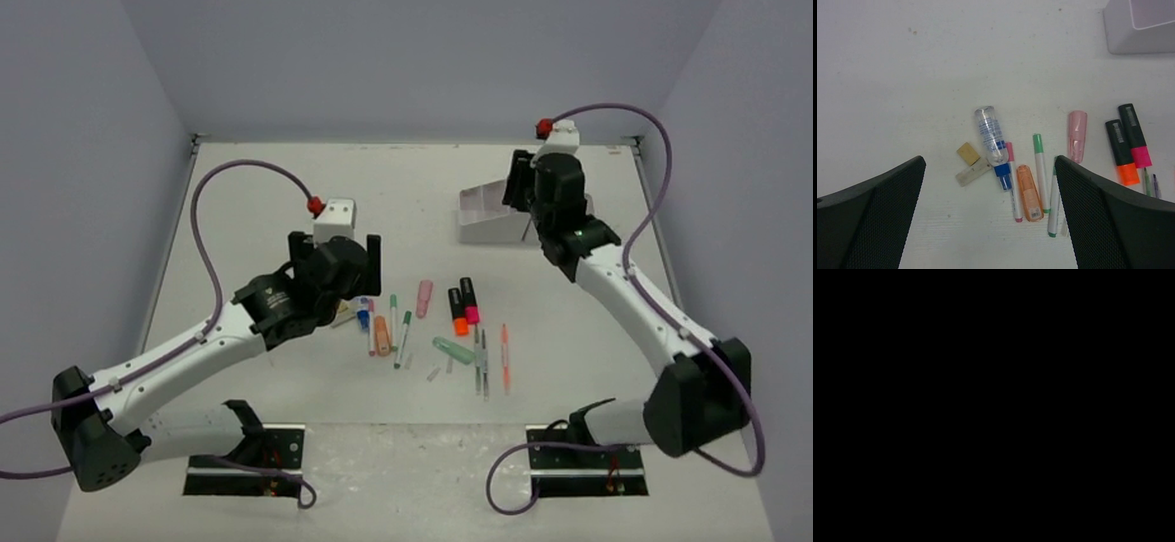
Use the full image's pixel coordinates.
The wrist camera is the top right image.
The gripper's remaining advance to be level with the loose stationery seen at column 1041, row 174 is 10.1 cm.
The lateral move that lines the hand up with the loose stationery seen at column 1041, row 174 is 7.4 cm to the right.
